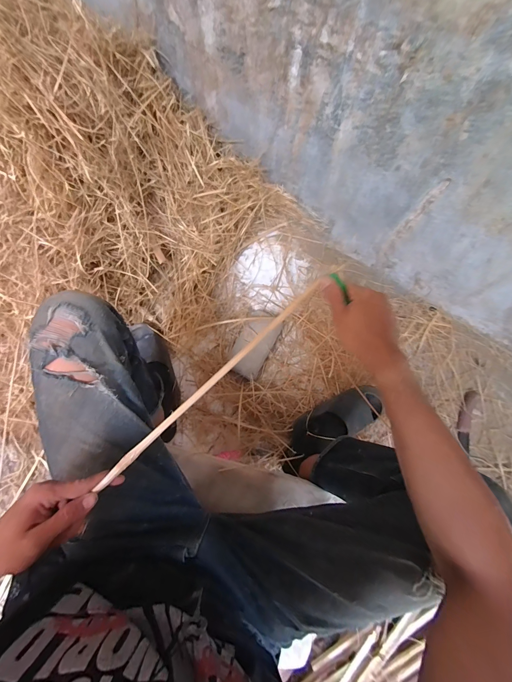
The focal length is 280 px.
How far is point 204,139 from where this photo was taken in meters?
0.84

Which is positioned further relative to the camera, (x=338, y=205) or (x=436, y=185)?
(x=338, y=205)

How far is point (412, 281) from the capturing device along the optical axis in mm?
950

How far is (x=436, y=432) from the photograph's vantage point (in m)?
0.33

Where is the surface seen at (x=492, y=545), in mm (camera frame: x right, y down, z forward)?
(222, 192, 266)

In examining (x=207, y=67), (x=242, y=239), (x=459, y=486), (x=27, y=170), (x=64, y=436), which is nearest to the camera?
(x=459, y=486)

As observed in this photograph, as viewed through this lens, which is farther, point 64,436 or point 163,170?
point 163,170

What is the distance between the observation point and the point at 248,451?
81.0 cm

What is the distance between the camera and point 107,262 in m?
0.78

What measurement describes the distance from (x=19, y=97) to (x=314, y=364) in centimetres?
89.0

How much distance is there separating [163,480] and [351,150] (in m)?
0.86

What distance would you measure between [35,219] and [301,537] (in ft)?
2.71

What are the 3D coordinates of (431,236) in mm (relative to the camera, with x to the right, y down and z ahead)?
(490, -292, 791)

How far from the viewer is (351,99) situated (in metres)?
0.63

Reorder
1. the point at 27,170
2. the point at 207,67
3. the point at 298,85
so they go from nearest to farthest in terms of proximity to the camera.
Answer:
the point at 27,170
the point at 298,85
the point at 207,67

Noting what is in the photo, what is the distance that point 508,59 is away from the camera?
18.10 inches

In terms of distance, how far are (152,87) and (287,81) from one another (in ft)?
1.18

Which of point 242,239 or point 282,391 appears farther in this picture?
point 242,239

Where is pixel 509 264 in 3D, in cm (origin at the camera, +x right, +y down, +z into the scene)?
(64.6, -19.6, 72.1)

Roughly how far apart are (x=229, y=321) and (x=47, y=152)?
0.58 meters

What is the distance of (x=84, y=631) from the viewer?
0.28 meters

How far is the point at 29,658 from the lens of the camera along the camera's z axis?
25.1 centimetres

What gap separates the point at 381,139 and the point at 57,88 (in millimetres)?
708
